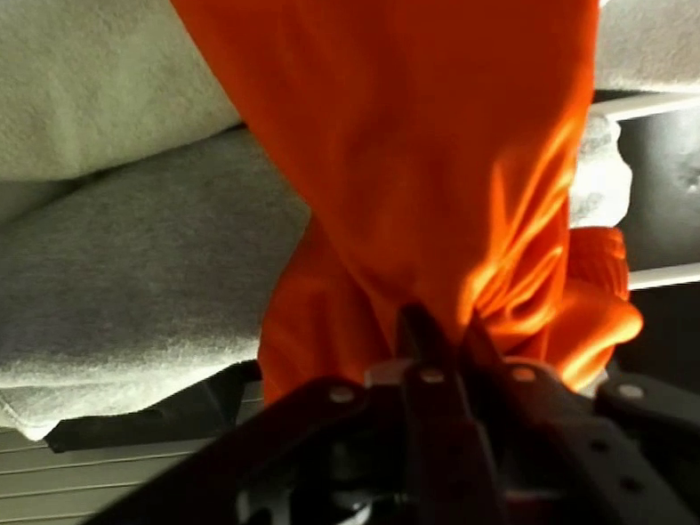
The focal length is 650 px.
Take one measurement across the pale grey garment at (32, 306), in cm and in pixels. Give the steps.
True size: about 9.2 cm
Opposite edges: (6, 227), (69, 418)
Apparent size = sqrt((69 - 6)^2 + (418 - 227)^2) = 201 px
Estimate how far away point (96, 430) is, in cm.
151.3
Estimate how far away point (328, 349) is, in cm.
18.5
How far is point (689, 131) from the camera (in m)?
0.914
